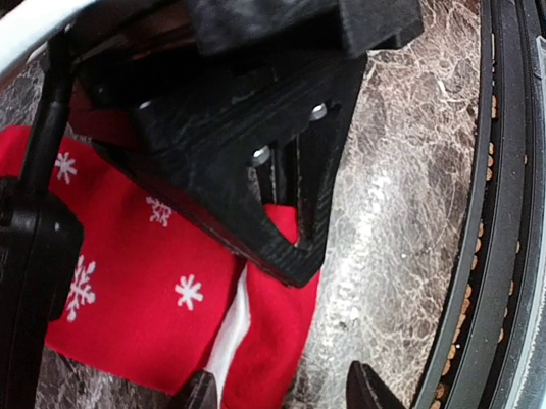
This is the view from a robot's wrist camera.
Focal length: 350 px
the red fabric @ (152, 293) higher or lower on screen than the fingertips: higher
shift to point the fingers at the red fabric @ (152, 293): left 4.5 cm, up 0.6 cm
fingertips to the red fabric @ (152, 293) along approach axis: 3.1 cm
